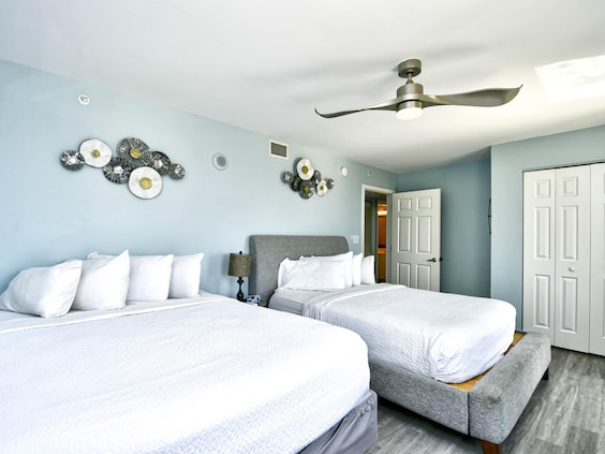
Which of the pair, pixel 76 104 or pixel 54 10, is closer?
pixel 54 10

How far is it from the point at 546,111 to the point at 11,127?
4.43 m

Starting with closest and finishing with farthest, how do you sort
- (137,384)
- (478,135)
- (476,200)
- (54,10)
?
(137,384), (54,10), (478,135), (476,200)

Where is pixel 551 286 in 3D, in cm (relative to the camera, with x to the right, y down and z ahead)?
(289, 68, 353)

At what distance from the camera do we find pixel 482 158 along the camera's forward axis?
451 cm

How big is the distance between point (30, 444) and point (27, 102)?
96.5 inches

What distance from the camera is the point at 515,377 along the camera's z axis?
191cm

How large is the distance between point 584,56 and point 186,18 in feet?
8.25

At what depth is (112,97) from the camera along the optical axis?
2568 mm

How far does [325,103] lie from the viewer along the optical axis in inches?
108

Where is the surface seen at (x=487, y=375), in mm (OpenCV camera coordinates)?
(1193, 955, 1959)

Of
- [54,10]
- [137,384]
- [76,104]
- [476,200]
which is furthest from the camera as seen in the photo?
[476,200]

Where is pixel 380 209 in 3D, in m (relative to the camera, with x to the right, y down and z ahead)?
(1.88, -0.41, 7.34)

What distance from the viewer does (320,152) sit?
14.2ft

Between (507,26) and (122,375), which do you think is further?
(507,26)

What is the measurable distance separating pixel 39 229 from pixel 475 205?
207 inches

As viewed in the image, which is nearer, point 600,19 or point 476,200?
point 600,19

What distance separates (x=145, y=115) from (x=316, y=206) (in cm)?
235

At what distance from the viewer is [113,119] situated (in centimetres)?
257

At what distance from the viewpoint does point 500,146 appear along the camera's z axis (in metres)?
3.86

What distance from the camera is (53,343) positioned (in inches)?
54.9

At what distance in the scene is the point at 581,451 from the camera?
1.80m

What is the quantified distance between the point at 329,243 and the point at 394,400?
236cm
